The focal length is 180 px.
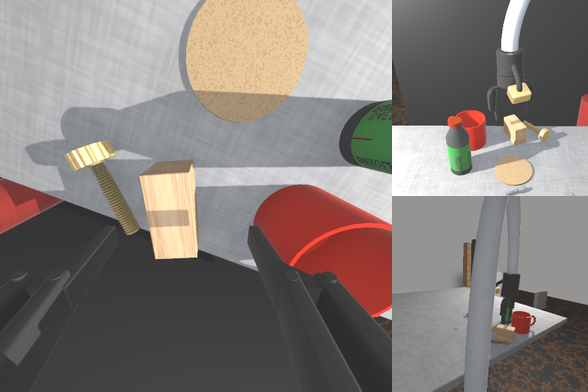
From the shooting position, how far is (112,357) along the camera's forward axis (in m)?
0.349

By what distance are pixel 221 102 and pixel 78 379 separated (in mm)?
476

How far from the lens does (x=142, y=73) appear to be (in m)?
0.157

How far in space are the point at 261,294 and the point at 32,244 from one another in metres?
0.740

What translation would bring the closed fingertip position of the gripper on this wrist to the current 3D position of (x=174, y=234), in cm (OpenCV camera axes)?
(-0.9, 0.6, 3.0)

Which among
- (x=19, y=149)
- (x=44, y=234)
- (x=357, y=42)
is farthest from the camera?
(x=44, y=234)

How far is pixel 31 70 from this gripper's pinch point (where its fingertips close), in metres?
0.196

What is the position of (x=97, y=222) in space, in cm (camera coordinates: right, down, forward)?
(-36.6, 9.7, 66.8)

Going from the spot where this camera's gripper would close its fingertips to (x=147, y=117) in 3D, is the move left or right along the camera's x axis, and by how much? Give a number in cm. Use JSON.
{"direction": "left", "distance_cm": 3.6}

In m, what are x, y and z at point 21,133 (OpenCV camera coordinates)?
(-0.172, -0.062, 0.178)

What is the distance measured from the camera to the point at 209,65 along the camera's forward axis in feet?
0.490

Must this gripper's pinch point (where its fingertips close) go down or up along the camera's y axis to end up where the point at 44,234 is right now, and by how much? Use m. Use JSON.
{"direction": "down", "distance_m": 0.090}

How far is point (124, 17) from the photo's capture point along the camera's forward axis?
0.144 m

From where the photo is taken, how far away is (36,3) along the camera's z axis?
142 millimetres

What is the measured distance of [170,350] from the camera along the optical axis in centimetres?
39.7

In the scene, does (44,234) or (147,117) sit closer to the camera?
(147,117)

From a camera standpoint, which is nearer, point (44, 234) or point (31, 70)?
point (31, 70)

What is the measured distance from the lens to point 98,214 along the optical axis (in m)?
0.712

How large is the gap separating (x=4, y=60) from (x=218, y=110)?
0.628ft

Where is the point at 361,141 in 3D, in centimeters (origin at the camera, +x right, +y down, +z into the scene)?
(13.3, -4.4, 14.6)

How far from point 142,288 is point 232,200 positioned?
0.441m

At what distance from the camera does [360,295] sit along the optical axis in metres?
0.149

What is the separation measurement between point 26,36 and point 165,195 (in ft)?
0.584

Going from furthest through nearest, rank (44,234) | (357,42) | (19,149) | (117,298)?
1. (44,234)
2. (117,298)
3. (19,149)
4. (357,42)

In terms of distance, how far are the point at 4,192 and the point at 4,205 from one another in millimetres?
24

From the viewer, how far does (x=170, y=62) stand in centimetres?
15.3

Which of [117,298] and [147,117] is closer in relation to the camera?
[147,117]
